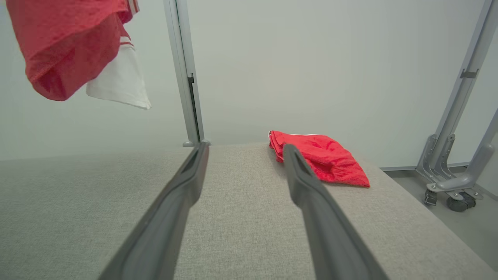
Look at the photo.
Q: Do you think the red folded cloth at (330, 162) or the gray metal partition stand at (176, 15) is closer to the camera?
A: red folded cloth
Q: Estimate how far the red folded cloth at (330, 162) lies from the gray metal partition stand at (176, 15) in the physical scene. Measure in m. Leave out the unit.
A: 0.602
